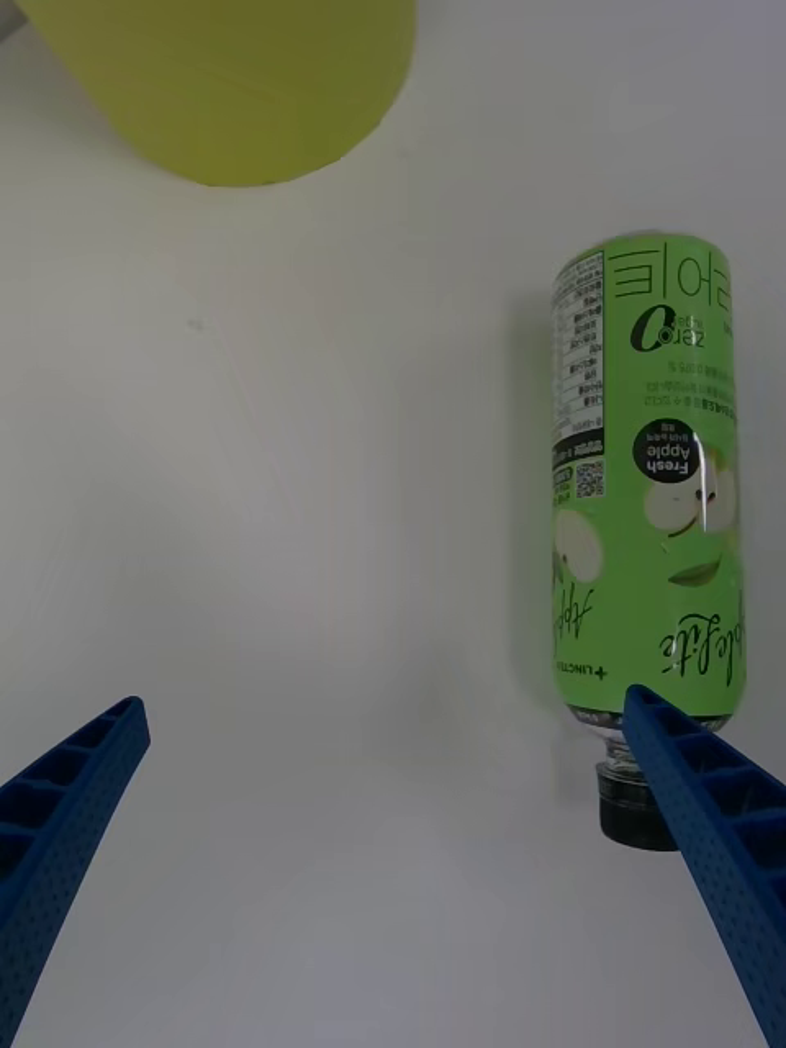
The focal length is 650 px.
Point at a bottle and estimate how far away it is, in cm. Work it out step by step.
Pixel: (645, 521)
Edges: (641, 235), (653, 849)
Apparent size = sqrt((653 - 641)^2 + (849 - 235)^2) = 614 px
Physical size ≈ 20.5 cm
Distance from the camera = focal length * physical size / apparent size = 650 * 20.5 / 614 = 21.7 cm
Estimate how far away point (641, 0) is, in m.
0.304
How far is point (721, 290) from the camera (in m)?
0.220
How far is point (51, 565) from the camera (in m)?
0.280
